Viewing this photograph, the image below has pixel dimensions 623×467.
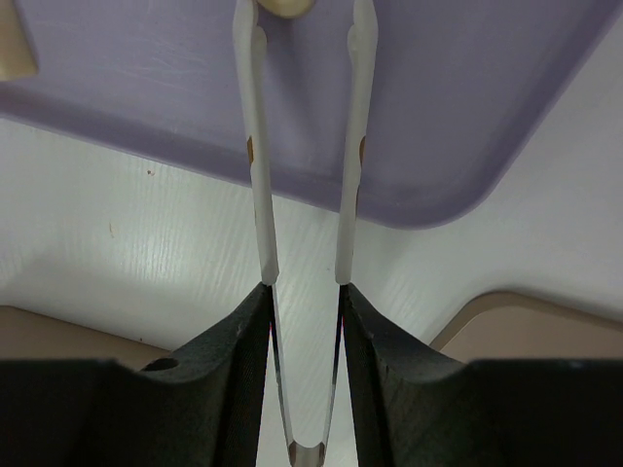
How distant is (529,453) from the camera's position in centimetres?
2.9

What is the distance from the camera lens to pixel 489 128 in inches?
6.32

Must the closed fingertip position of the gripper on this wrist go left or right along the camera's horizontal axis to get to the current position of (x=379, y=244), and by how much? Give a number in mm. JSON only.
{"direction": "right", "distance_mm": 39}

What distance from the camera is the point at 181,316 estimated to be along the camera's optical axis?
0.247m

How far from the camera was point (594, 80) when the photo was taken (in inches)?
5.84

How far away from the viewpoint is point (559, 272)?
21.5 cm

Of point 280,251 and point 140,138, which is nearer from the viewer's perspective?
point 140,138

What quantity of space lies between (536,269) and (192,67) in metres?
0.204

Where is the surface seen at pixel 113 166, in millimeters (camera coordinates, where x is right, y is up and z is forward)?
(-93, 32, 179)

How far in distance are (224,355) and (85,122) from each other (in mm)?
140

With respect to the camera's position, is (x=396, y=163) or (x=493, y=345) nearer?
(x=396, y=163)

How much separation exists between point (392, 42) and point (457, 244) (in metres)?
0.110

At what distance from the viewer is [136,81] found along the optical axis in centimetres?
15.3

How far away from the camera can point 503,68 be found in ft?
0.477

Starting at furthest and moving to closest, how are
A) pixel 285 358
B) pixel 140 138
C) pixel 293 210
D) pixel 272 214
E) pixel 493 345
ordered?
pixel 285 358 → pixel 493 345 → pixel 293 210 → pixel 140 138 → pixel 272 214

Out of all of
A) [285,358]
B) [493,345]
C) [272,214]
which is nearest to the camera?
[272,214]

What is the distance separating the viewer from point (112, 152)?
6.88 inches

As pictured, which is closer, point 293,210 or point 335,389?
point 293,210

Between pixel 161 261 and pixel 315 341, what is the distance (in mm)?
115

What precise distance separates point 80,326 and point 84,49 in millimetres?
185

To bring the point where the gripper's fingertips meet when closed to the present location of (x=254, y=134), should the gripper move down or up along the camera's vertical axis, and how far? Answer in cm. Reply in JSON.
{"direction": "up", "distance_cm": 5.3}

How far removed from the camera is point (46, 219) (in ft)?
0.657

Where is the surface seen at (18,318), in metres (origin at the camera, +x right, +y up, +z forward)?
(-0.187, -0.054, 0.241)

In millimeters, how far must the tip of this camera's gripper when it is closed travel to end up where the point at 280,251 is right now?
63

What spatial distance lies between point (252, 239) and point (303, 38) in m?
0.103

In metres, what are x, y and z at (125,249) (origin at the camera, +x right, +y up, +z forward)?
(-0.103, -0.008, 0.212)

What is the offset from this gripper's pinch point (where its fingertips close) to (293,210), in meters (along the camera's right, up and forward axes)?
(-0.006, 0.033, 0.043)
